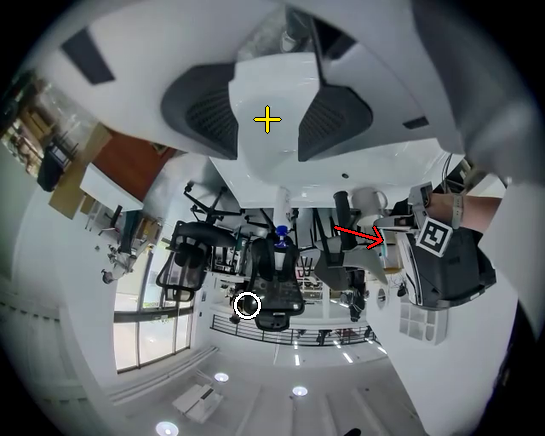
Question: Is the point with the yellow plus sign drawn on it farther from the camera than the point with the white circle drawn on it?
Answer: No

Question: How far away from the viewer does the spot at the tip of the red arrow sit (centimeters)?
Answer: 100.5

